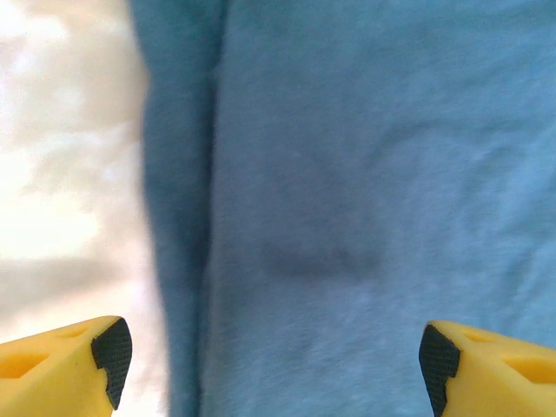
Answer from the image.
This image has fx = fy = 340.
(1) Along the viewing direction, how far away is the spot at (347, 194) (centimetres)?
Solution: 13.1 cm.
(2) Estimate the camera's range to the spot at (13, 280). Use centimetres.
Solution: 10.1 cm.
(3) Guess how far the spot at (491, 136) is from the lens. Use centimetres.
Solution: 14.2 cm.
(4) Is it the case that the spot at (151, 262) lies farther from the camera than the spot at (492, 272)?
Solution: No.
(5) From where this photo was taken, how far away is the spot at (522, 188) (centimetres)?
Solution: 14.6 cm.
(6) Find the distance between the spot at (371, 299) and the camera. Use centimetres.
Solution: 13.9 cm.
